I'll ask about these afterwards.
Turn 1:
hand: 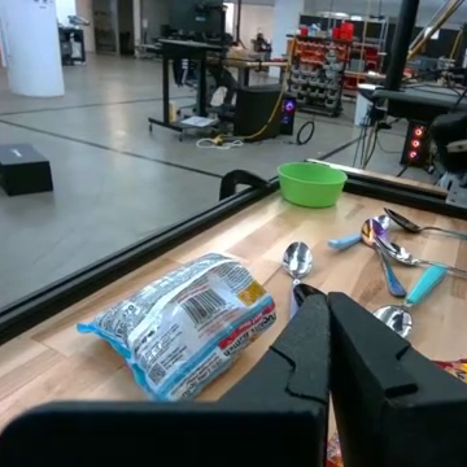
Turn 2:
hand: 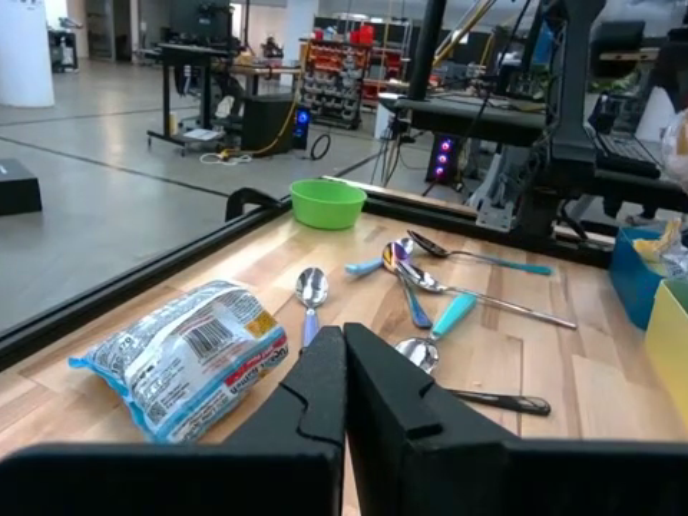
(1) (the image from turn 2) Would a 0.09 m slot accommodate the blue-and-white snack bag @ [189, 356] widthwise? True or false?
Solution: False
